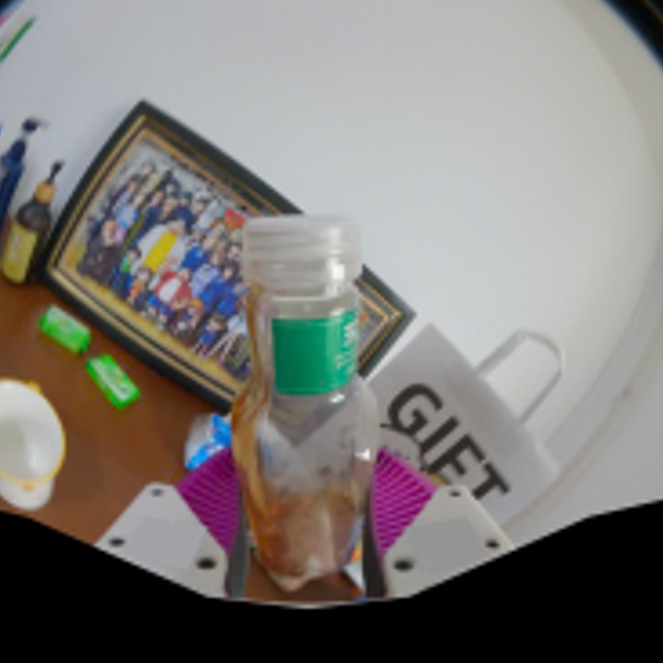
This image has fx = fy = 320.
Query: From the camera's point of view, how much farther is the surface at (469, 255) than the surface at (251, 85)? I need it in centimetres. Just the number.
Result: 22.2
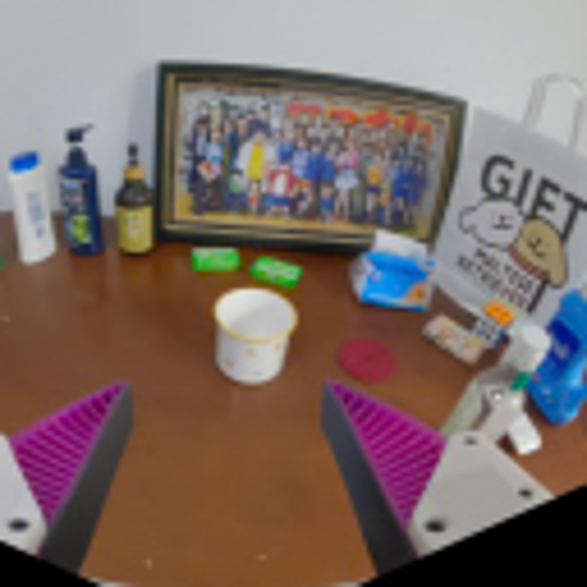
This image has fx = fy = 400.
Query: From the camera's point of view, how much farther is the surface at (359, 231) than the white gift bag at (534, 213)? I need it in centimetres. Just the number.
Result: 24.1
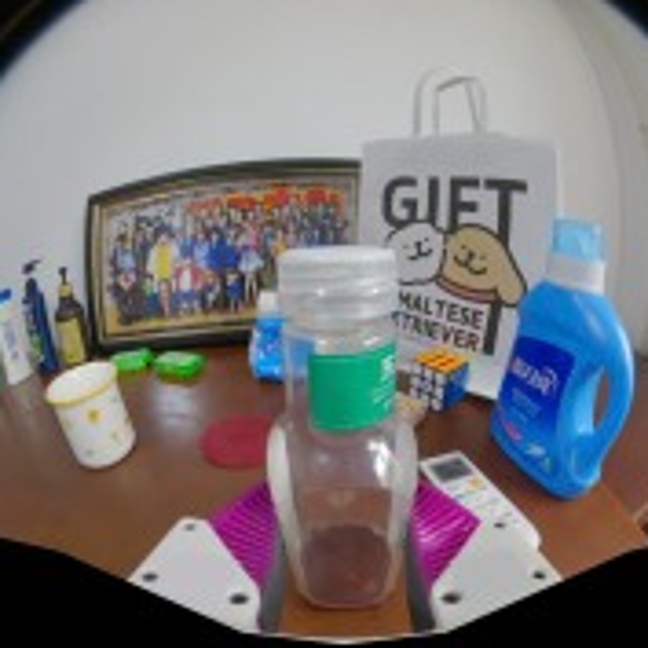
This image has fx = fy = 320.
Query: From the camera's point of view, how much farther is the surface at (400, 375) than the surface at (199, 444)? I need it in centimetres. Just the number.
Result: 14.1
